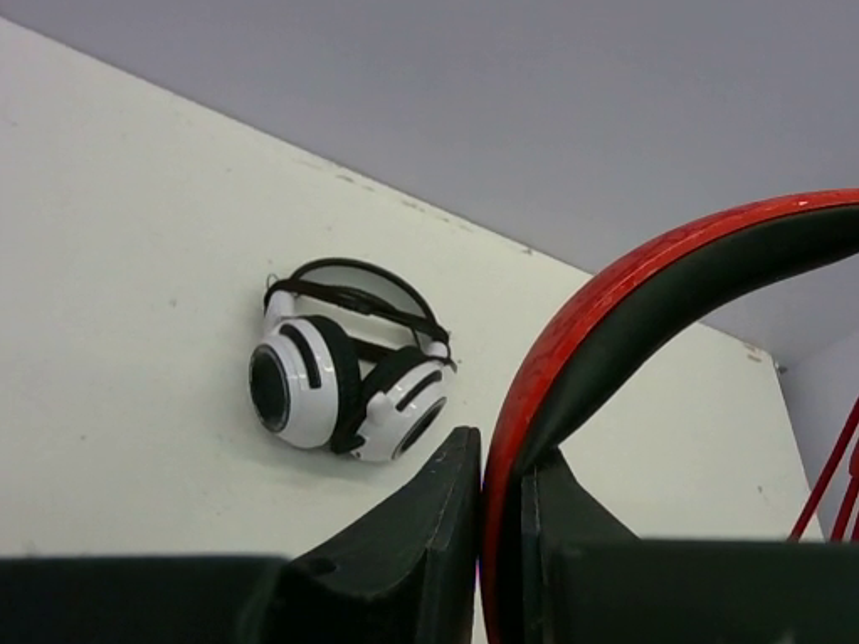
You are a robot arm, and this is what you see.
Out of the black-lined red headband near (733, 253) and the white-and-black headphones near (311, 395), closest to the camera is the black-lined red headband.
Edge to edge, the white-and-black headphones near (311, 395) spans 13.9 cm.
